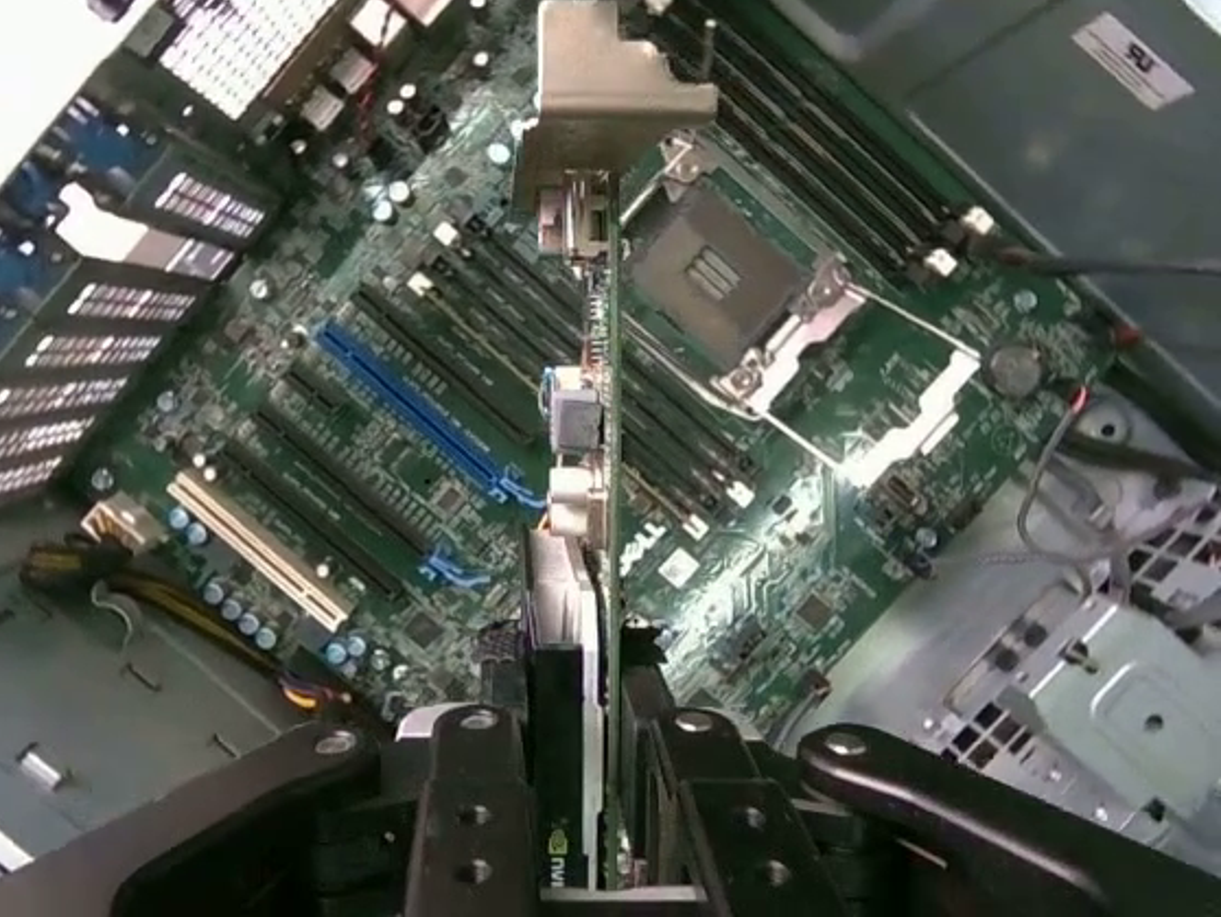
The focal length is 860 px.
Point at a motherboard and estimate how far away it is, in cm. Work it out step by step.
Pixel: (839, 381)
Edge pixels: (342, 678), (835, 69)
Apparent span = √((835 − 342)² + (678 − 69)²) = 784 px
Physical span ≈ 30.5 cm
Distance from the camera = focal length × physical span ÷ apparent span = 860 × 30.5 ÷ 784 = 33.5 cm
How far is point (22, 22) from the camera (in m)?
0.347
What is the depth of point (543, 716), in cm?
13.0
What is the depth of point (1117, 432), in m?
0.354
